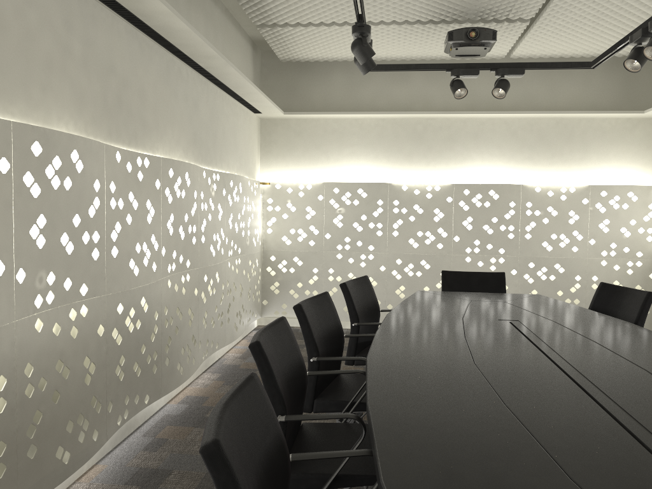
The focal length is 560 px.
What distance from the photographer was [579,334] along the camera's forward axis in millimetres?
2285

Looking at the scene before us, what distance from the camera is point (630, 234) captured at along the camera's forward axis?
5018 millimetres

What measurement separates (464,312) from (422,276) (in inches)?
98.8

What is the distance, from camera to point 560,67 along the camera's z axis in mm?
3568

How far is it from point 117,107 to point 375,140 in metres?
3.10

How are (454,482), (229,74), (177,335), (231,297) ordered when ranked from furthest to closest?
(231,297) > (229,74) > (177,335) > (454,482)

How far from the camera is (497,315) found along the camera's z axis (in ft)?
8.78

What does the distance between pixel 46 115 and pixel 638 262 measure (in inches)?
196

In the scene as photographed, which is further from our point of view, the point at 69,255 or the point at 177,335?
the point at 177,335

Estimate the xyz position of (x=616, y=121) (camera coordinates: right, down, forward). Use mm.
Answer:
(2621, -1113, 5103)

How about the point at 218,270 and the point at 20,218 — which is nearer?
the point at 20,218

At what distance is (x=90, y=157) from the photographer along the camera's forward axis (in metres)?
2.27

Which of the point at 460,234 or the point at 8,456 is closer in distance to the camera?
the point at 8,456

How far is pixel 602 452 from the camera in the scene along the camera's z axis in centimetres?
115

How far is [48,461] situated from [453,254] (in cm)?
390

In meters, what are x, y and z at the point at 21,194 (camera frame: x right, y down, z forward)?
(-1.01, -0.17, 1.87)

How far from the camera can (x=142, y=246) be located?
9.10ft

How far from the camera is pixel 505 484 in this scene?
3.29 ft

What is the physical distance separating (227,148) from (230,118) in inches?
10.1

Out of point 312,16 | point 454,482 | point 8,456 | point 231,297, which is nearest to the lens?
point 454,482

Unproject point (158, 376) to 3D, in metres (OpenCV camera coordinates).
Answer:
(-0.90, 0.71, 3.04)

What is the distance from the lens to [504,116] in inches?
202

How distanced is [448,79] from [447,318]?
3.30 m
